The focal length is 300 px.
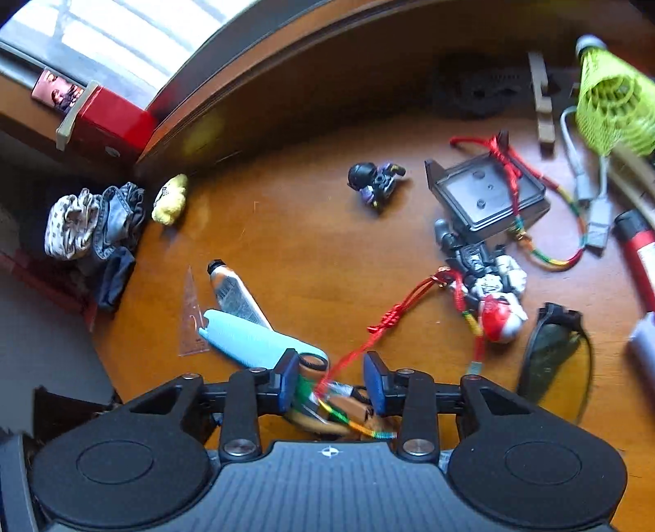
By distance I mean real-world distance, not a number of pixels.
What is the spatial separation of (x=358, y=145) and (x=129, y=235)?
54.2 centimetres

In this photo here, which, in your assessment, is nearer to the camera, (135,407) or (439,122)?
(135,407)

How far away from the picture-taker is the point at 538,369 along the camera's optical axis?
120 mm

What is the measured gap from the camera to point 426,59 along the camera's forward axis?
0.564 feet

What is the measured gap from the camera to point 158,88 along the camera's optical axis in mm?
531

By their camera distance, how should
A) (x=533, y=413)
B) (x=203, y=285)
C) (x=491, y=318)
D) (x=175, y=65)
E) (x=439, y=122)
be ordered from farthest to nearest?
(x=175, y=65)
(x=203, y=285)
(x=439, y=122)
(x=491, y=318)
(x=533, y=413)

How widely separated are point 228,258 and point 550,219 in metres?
0.320

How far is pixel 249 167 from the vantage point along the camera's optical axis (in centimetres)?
38.7

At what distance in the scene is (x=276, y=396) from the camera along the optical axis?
3.71 inches

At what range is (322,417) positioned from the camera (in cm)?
14.7

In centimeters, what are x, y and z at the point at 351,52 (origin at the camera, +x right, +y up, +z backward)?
(1.5, 17.8, -18.4)

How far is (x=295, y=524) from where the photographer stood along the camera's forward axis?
3.7 cm

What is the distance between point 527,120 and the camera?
0.159 meters

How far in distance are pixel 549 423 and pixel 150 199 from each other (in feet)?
2.415

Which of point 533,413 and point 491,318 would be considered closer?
point 533,413

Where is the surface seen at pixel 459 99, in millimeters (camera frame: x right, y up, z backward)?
(99, 143, -189)

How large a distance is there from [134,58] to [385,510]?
0.803 metres

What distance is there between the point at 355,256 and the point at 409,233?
4.5cm

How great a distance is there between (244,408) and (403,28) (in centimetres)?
23.5

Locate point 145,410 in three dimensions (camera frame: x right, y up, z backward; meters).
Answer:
(-0.052, -0.035, -0.068)

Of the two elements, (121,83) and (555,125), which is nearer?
(555,125)

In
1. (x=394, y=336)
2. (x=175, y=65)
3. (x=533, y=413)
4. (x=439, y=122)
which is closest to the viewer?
(x=533, y=413)

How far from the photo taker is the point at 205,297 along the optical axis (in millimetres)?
343
